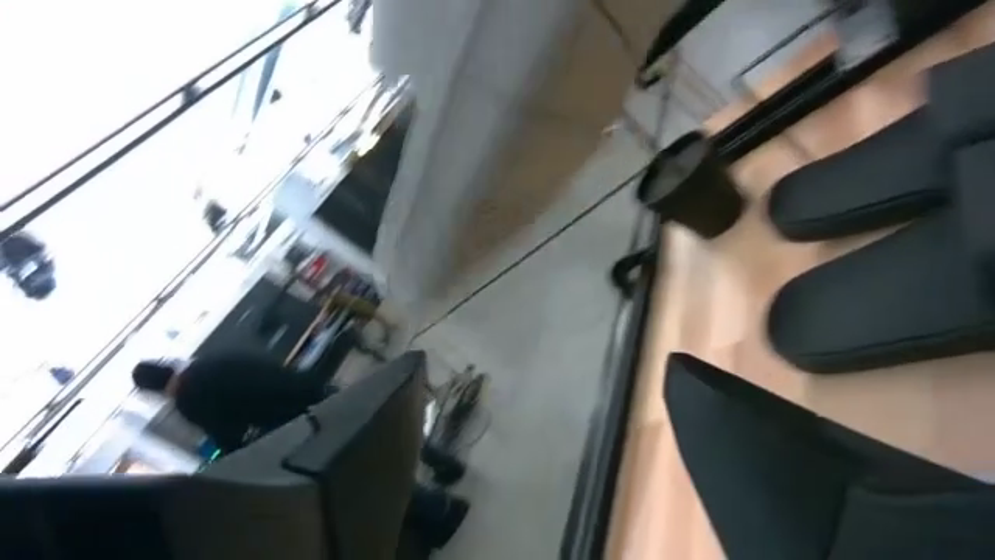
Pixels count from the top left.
Looking down the gripper's axis, how far ahead of the tips is the black slide at column 868, row 187 (inches)? 12.7 inches
Is the black slide at column 868, row 187 on the gripper's right or left side? Right
